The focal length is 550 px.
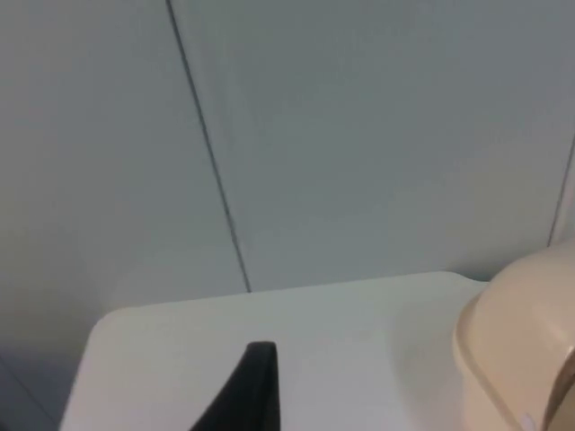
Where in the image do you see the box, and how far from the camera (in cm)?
(521, 345), 42.5 cm

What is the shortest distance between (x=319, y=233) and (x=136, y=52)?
299 mm

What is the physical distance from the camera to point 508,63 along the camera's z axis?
0.53m

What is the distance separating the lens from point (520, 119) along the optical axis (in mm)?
580

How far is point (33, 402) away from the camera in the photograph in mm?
913

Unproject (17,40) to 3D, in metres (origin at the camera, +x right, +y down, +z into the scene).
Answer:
(-0.241, -0.163, 0.491)

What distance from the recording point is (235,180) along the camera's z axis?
2.013ft

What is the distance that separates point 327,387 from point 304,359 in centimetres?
4.8

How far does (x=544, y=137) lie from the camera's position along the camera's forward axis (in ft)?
1.96

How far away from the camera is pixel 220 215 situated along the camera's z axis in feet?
2.13

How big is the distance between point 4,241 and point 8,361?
0.26 metres

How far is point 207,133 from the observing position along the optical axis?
56.8 centimetres

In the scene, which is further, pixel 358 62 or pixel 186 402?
pixel 186 402

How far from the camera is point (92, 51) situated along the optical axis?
1.644 feet

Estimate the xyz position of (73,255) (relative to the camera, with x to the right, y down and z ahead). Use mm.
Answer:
(-268, 37, 682)

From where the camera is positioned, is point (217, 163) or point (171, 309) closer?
point (217, 163)

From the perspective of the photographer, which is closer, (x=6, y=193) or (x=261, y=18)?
(x=261, y=18)

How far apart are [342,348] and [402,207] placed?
0.18 metres
